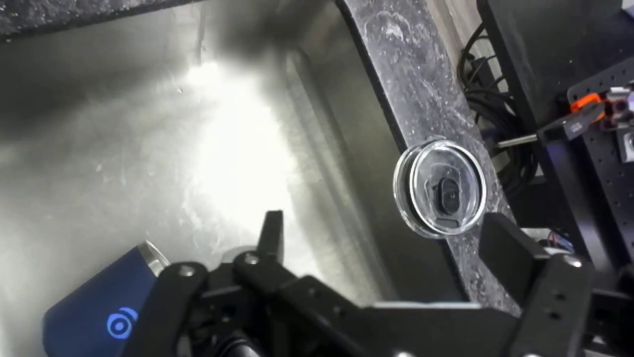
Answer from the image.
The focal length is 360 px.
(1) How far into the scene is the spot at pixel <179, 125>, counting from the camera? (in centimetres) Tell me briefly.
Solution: About 38.4 centimetres.
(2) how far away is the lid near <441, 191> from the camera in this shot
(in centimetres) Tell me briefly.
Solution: About 30.4 centimetres from the camera.
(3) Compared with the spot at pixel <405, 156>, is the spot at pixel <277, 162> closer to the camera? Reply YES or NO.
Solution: NO.
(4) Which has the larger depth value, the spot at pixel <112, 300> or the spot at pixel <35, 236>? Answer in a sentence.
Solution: The spot at pixel <35, 236> is the farther one.
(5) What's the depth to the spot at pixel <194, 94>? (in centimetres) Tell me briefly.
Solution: Maybe 38.8 centimetres.
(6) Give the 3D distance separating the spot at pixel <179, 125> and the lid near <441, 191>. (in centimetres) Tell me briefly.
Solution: Approximately 27.0 centimetres.
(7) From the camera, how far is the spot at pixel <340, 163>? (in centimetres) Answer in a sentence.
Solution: The depth is 42.6 centimetres.
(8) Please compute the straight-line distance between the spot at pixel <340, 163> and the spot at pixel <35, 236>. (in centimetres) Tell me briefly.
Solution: About 30.8 centimetres, straight-line.
